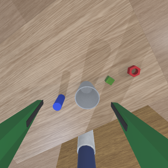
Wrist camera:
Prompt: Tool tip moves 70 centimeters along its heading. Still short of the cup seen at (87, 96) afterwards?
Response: No

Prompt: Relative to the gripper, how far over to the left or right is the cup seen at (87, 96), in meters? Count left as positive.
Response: -0.040

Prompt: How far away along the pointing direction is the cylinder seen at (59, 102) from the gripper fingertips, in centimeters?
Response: 23.9

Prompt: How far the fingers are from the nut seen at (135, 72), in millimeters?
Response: 368

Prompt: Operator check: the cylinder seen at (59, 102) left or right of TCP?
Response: left

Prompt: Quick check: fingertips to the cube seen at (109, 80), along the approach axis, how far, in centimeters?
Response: 27.6

